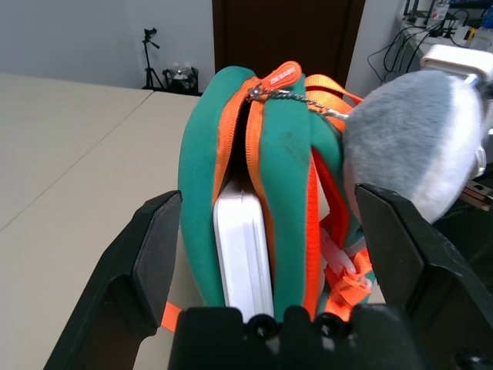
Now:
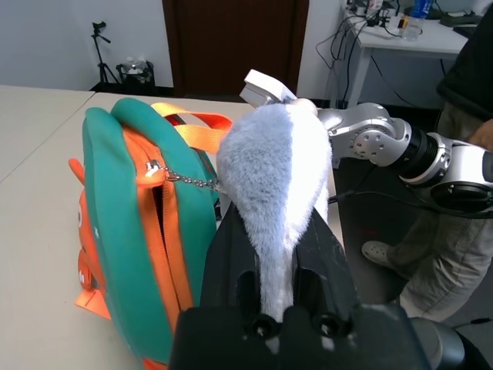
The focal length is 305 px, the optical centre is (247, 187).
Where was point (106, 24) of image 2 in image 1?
[157, 30]
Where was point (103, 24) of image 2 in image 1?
[154, 30]
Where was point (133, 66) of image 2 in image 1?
[179, 72]
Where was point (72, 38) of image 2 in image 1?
[124, 43]
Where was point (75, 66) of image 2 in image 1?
[125, 70]
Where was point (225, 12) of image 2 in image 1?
[274, 21]
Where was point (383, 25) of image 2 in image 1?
[448, 36]
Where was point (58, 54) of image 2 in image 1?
[111, 57]
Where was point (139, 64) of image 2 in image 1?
[184, 70]
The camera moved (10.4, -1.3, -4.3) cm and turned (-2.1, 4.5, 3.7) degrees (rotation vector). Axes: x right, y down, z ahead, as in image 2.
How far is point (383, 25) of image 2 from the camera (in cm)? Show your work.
In image 1: (448, 36)
Lens distortion: small
Corrected for the turn = (448, 36) rotated by (2.1, -4.5, -3.7) degrees = (409, 17)
Parallax in x = 409 - 383 = 26 px
Pixels from centre = 409 - 247 = 162 px
Depth = (focal length × move right - pixels from centre × move ahead) / parallax = (305 × 10.4 - 162 × (-4.3)) / 26 = (3172 - (-696.6)) / 26 = 3868.6 / 26 = 148.8 cm
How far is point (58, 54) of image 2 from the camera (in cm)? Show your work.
In image 1: (111, 57)
Lens distortion: small
Corrected for the turn = (111, 57) rotated by (2.1, -4.5, -3.7) degrees = (70, 48)
Parallax in x = 70 - 58 = 12 px
Pixels from centre = 70 - 247 = -177 px
Depth = (focal length × move right - pixels from centre × move ahead) / parallax = (305 × 10.4 - (-177) × (-4.3)) / 12 = (3172 - 761.1) / 12 = 2410.9 / 12 = 200.9 cm
